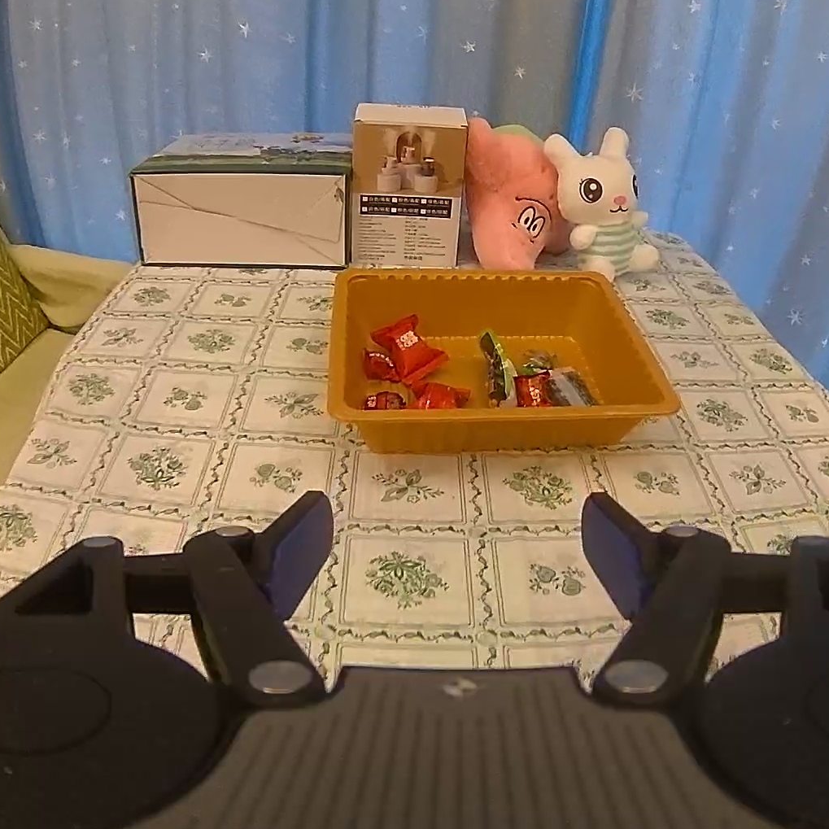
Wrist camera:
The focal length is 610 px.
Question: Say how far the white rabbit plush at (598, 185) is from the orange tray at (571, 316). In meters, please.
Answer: ~0.186 m

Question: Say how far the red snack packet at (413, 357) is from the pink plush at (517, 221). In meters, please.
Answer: ~0.264 m

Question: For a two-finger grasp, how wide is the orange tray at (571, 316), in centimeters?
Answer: ~27.1 cm

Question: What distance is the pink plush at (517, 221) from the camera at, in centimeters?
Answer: ~72.1 cm

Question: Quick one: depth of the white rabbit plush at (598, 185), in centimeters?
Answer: ~69.2 cm

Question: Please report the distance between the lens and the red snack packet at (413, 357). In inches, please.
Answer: ~21.5 in

